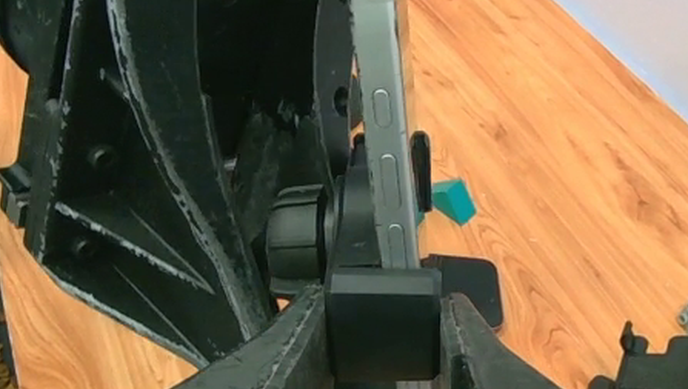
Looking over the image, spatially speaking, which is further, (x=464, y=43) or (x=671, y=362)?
(x=464, y=43)

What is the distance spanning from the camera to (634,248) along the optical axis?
1.913ft

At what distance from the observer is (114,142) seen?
177 mm

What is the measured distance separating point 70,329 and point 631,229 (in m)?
0.481

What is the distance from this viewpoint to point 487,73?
29.60 inches

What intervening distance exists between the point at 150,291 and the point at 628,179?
58.3 centimetres

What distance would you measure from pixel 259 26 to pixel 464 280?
0.373 metres

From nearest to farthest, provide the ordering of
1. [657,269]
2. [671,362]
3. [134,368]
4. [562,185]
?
[671,362], [134,368], [657,269], [562,185]

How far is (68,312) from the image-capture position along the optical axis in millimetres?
477

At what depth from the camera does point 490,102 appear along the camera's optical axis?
71.4 centimetres

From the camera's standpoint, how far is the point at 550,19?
33.92 inches

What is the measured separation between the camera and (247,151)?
0.661 ft

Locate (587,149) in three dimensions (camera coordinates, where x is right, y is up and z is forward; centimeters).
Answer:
(25.8, 4.7, 67.7)

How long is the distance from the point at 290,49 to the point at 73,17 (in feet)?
0.192

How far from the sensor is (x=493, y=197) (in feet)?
2.001

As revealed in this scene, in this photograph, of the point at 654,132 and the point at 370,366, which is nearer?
the point at 370,366

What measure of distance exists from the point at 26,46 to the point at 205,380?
0.470 ft

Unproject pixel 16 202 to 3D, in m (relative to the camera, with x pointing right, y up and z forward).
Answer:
(-0.088, -0.002, 0.188)

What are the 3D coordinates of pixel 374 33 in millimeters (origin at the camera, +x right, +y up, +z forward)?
(6, 28, 117)

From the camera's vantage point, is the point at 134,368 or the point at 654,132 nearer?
the point at 134,368

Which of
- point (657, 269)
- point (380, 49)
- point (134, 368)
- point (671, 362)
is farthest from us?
point (657, 269)

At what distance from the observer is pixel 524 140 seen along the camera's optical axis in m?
0.676

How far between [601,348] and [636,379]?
0.101 meters
